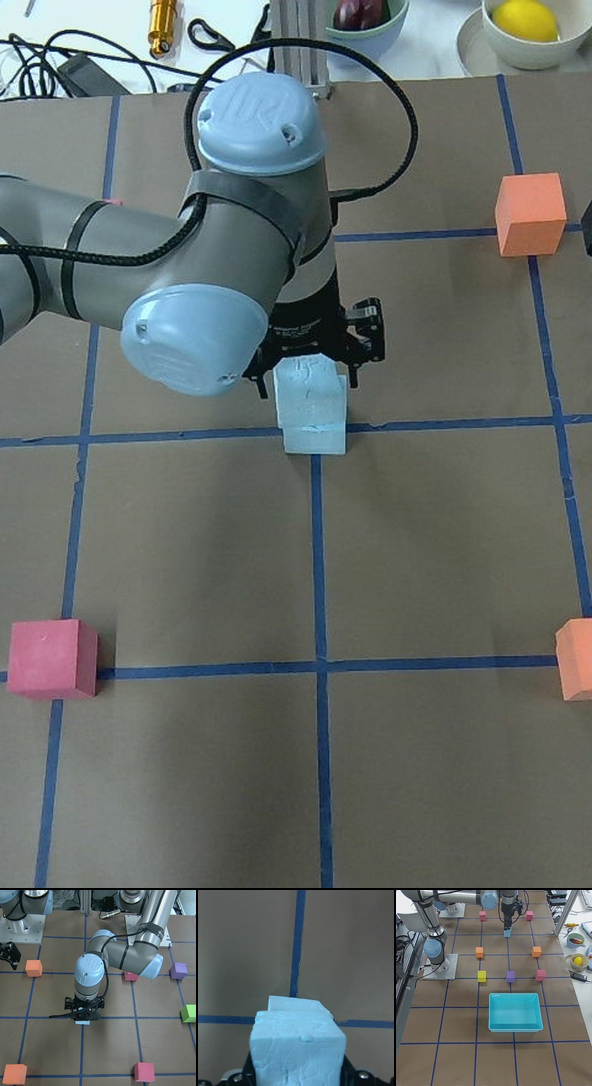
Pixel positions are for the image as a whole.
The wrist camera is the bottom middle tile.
- wrist frame vert delta from the gripper's centerline to the held block at (297, 1049): Up 2.1 centimeters.
- depth to the held block at (297, 1049): 12.5 centimeters.
